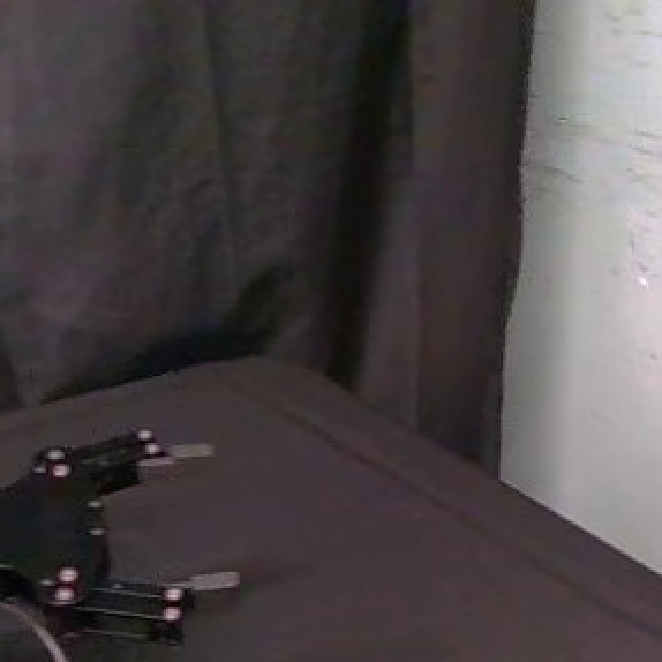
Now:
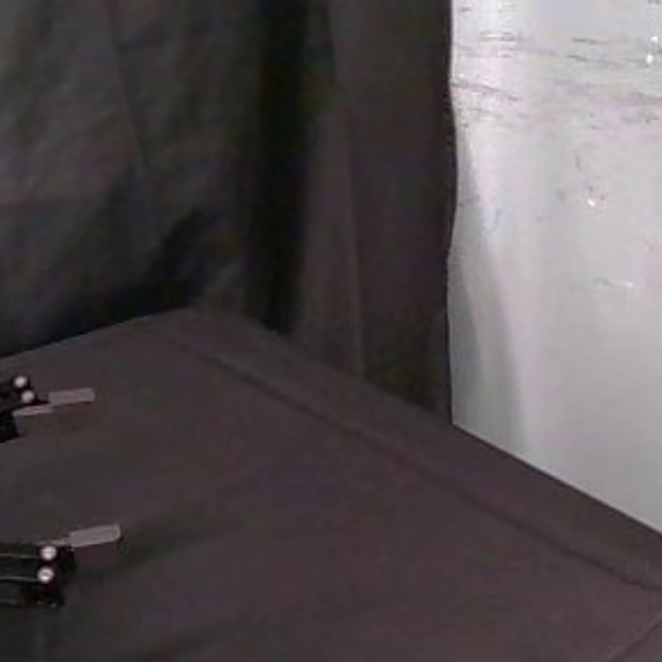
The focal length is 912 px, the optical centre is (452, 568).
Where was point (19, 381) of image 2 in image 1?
[143, 434]
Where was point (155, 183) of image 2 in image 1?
[240, 242]
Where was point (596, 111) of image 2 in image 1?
[654, 199]
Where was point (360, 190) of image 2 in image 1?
[427, 257]
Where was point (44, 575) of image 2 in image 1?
[171, 614]
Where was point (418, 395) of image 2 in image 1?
[469, 451]
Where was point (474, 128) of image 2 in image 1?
[536, 203]
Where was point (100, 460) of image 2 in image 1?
[180, 499]
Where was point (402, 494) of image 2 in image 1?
[465, 551]
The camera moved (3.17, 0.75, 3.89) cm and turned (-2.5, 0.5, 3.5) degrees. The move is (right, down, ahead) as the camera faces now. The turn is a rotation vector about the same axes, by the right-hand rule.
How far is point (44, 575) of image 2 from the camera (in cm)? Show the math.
Same point in image 1: (171, 614)
Lens distortion: small
Without the rotation = (171, 614) rotated by (2.5, -0.5, -3.5) degrees = (165, 592)
Shift in x = 165 − 44 = 121 px
Pixels from centre = 165 − 452 = -287 px
Depth = (focal length × move right − pixels from centre × move ahead) / shift = (912 × 3.17 − (-287) × 3.89) / 121 = (2891.04 − (-1116.43)) / 121 = 4007.47 / 121 = 33.1 cm
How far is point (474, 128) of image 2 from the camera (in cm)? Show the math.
Same point in image 1: (536, 203)
Lens distortion: small
Without the rotation = (536, 203) rotated by (2.5, -0.5, -3.5) degrees = (505, 152)
Shift in x = 505 − 474 = 31 px
Pixels from centre = 505 − 452 = 53 px
Depth = (focal length × move right − pixels from centre × move ahead) / shift = (912 × 3.17 − 53 × 3.89) / 31 = (2891.04 − 206.17) / 31 = 2684.87 / 31 = 86.6 cm
